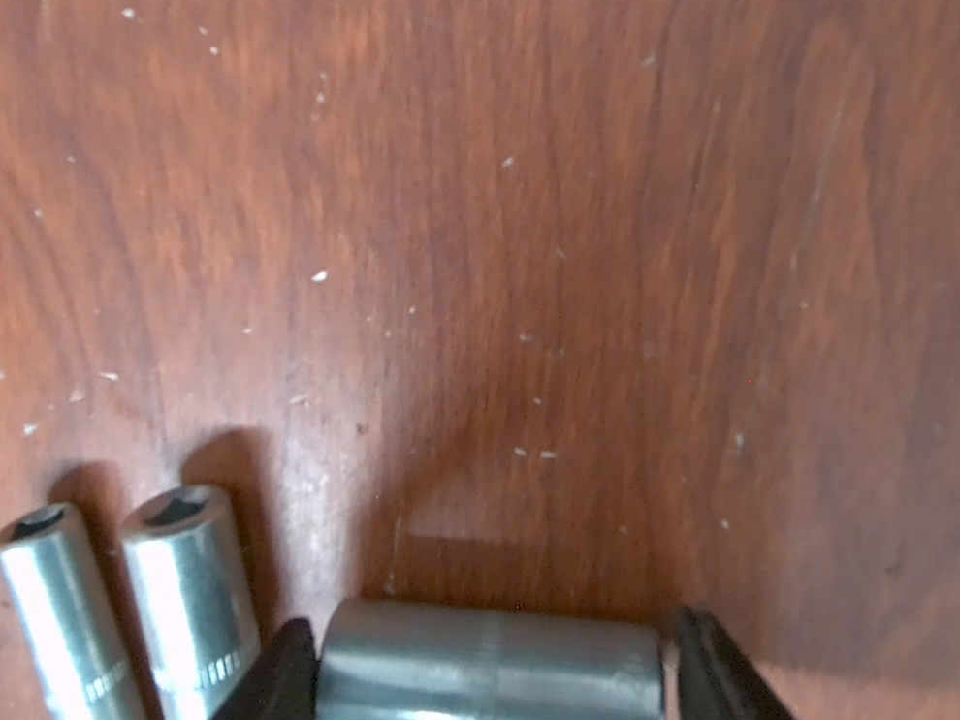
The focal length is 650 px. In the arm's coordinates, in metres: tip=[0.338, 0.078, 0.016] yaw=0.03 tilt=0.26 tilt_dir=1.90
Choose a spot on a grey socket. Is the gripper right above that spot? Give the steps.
Grey socket: at (489, 681)
Spot straight below the gripper: (515, 661)
Gap right in the picture ≈ -0.003 m
Gap up in the picture ≈ 0.002 m
Picture right, in the arm's axes = (cos(yaw), sin(yaw)) = (cos(0.03), sin(0.03)) = (1.000, 0.030)
Picture up, in the arm's axes = (-sin(yaw), cos(yaw)) = (-0.030, 1.000)
Move = gap right × picture right + gap up × picture up = -0.003 × (1.000, 0.030) + 0.002 × (-0.030, 1.000) = (-0.003, 0.002) m
Goal = tip + move = (0.338, 0.078) + (-0.003, 0.002) = (0.335, 0.080) m
Distance to move = √((-0.003)² + 0.002²) = 0.004 m
Lined up (within 0.02 m)? 0.004 < 0.02, so yes
